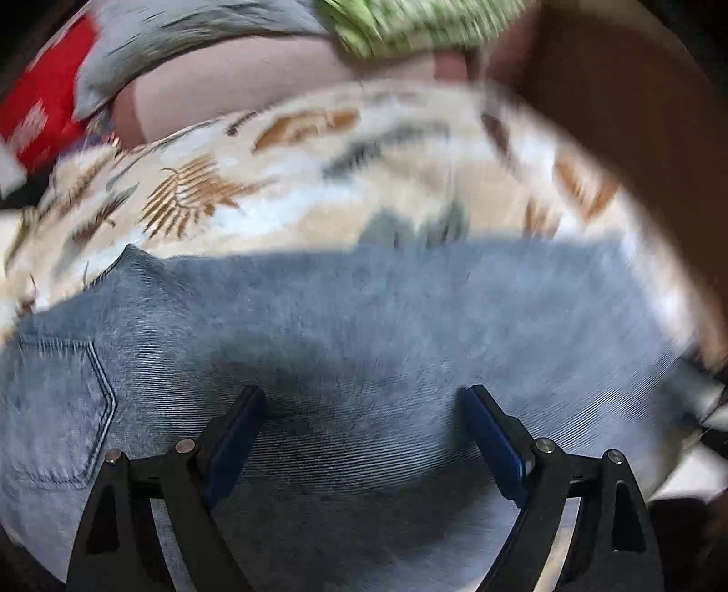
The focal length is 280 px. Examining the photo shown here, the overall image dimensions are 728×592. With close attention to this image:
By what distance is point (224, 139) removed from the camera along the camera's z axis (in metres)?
0.307

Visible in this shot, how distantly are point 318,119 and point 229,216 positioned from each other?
0.710 ft

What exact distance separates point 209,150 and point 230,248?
22.7 centimetres

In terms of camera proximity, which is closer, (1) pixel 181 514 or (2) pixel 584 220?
(1) pixel 181 514

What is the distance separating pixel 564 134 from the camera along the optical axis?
345mm

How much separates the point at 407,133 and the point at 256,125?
0.224m

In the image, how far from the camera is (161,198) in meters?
0.241

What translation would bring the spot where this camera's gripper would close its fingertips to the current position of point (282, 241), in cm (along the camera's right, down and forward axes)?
(-5.9, -8.8, 6.4)

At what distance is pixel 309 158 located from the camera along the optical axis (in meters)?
0.259

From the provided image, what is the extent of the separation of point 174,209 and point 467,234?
0.280m

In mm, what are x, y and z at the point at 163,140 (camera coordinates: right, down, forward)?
(-397, -343, 367)

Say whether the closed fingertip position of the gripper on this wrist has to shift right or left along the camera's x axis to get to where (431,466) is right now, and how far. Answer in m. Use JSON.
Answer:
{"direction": "right", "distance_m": 0.029}

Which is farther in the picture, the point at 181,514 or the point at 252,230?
the point at 252,230

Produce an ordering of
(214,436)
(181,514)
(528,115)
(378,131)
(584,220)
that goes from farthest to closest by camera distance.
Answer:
(528,115)
(378,131)
(584,220)
(214,436)
(181,514)

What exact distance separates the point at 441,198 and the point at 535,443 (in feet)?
0.642

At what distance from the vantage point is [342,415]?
0.113 meters

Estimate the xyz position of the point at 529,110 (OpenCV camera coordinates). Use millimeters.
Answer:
(341, -415, 384)

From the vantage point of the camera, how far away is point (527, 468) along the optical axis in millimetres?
60

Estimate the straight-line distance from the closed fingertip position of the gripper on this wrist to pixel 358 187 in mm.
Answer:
170

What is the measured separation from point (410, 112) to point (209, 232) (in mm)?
321

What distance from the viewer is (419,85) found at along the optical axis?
0.411 m

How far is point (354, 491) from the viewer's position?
97 millimetres

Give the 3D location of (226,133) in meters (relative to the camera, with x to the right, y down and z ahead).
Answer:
(-0.205, -0.269, 0.318)

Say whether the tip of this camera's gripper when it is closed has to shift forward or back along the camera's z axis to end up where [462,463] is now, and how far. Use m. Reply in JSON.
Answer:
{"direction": "back", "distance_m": 0.029}

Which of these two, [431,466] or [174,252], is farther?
[174,252]

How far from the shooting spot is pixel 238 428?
0.082 metres

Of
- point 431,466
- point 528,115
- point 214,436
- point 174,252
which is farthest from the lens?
point 528,115
